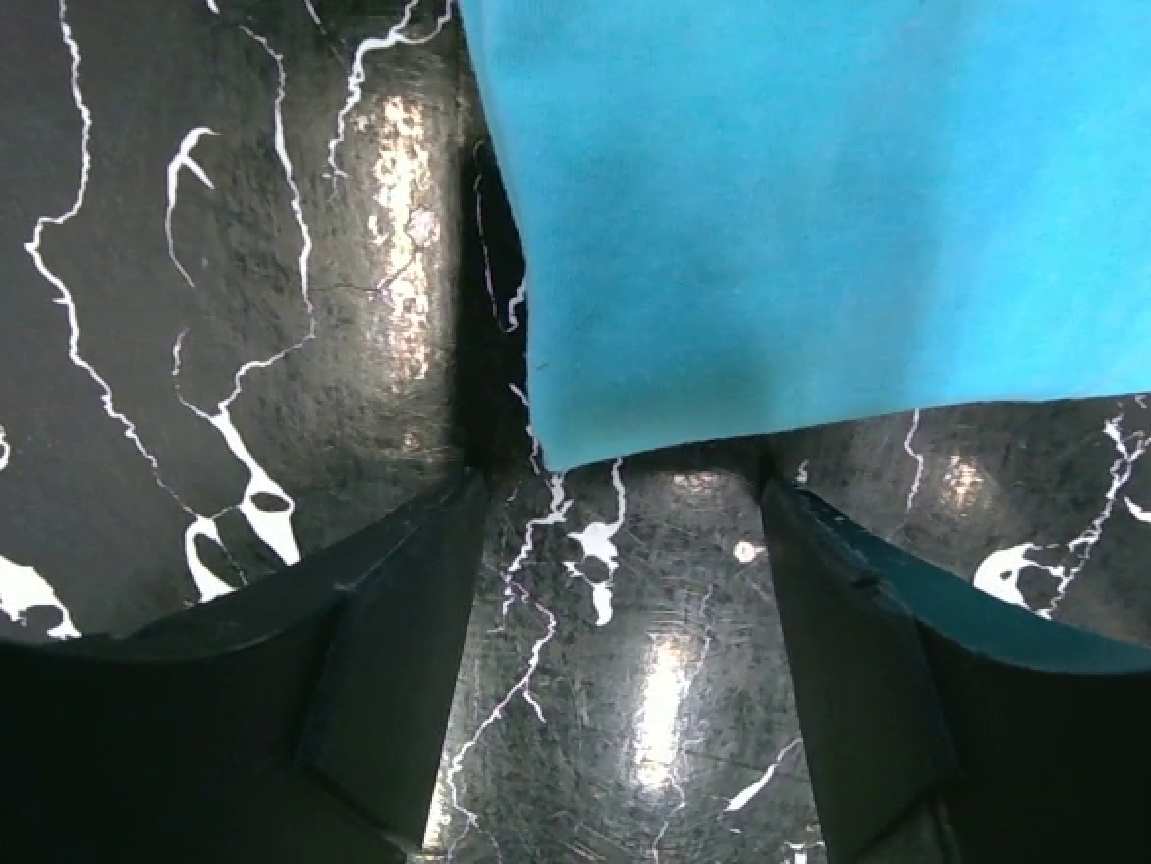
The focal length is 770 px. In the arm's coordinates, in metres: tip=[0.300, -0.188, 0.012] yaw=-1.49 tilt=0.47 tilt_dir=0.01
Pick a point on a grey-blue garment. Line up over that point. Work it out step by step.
Grey-blue garment: at (857, 167)
Spot straight below the gripper: (621, 489)
Gap right in the picture ≈ 0.035 m
Gap up in the picture ≈ 0.063 m
Picture right, in the arm's axes = (cos(yaw), sin(yaw)) = (cos(-1.49), sin(-1.49)) = (0.081, -0.997)
Picture up, in the arm's axes = (-sin(yaw), cos(yaw)) = (0.997, 0.081)
Move = gap right × picture right + gap up × picture up = 0.035 × (0.081, -0.997) + 0.063 × (0.997, 0.081) = (0.066, -0.030) m
Target = tip + move = (0.300, -0.188) + (0.066, -0.030) = (0.366, -0.218) m
Length of the move = √(0.066² + (-0.030)²) = 0.072 m
Lined up before moving (within 0.02 m)? 0.072 ≥ 0.02, so no
